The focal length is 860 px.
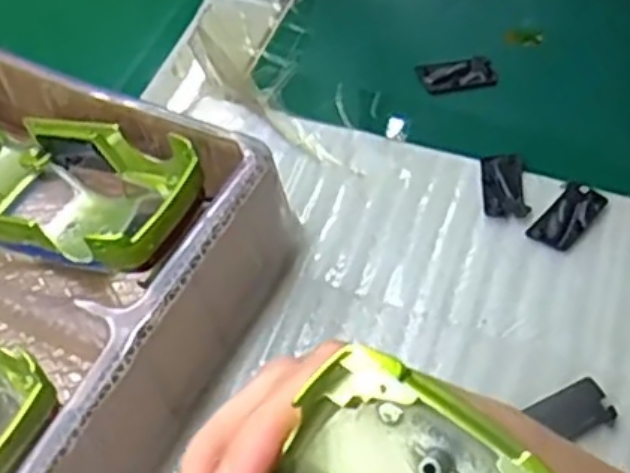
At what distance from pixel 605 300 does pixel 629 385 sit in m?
0.034

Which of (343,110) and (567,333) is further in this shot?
(343,110)

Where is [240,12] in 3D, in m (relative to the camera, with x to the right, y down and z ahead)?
(-0.036, -0.109, 0.420)

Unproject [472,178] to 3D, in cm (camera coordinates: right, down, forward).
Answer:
(6.3, -2.3, 34.8)

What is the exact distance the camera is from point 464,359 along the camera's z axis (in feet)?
1.003

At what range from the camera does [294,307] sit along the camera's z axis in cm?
31.9

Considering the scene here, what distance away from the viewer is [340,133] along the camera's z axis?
0.371 meters

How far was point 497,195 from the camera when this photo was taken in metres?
0.343

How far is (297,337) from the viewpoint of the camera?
1.022 ft

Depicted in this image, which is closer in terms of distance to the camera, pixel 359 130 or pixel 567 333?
pixel 567 333

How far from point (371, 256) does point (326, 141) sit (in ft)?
0.210

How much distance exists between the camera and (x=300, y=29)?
41.3 centimetres

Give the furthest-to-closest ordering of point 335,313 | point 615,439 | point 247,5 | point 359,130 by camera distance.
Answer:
point 247,5 → point 359,130 → point 335,313 → point 615,439

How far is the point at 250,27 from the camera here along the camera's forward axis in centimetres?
41.5

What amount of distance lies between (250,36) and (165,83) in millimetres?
46

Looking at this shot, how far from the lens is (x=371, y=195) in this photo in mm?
349

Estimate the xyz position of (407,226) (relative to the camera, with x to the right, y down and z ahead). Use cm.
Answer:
(3.6, -0.4, 33.8)

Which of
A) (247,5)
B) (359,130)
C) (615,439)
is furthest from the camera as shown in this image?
(247,5)

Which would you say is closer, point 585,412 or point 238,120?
point 585,412

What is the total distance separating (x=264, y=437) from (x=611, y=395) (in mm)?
169

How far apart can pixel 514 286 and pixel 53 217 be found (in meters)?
0.181

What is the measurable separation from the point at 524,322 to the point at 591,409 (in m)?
0.038

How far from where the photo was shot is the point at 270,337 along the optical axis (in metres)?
0.310
